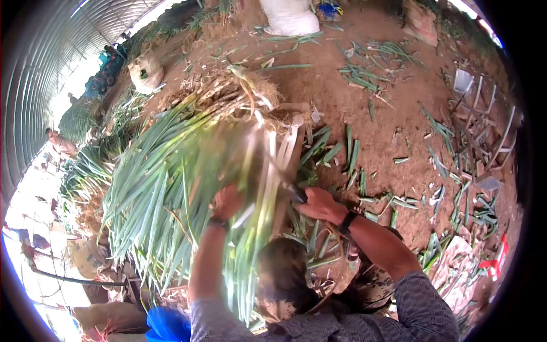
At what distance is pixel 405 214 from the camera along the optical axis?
26.38 inches

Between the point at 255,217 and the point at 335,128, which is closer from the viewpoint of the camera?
the point at 255,217

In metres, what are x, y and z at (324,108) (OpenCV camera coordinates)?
(0.401, -0.361, 1.035)

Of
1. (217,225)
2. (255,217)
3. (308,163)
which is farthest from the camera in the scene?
(308,163)

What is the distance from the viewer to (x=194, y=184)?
0.588 m

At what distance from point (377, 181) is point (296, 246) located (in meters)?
0.655

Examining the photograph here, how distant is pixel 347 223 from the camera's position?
356mm

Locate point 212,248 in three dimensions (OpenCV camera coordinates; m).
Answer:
(-0.115, 0.194, 0.359)

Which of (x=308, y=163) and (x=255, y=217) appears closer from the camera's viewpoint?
(x=255, y=217)

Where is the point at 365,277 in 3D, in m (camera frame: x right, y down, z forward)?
(0.278, 0.303, 0.333)

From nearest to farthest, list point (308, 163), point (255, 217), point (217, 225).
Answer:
point (217, 225)
point (255, 217)
point (308, 163)

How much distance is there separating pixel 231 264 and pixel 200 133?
0.488 meters

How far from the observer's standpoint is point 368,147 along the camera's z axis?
0.861 meters

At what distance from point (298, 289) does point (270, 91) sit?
711 mm

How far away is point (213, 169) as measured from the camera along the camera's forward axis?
621mm

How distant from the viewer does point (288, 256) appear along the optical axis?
1.294 ft

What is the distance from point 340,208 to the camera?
1.248 feet

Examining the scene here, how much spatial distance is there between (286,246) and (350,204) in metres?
0.538

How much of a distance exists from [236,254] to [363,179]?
0.719 m

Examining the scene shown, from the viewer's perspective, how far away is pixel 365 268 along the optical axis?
13.55 inches

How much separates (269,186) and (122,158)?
0.563 m

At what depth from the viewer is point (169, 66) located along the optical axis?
210.7 cm

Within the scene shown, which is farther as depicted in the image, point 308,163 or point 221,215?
point 308,163
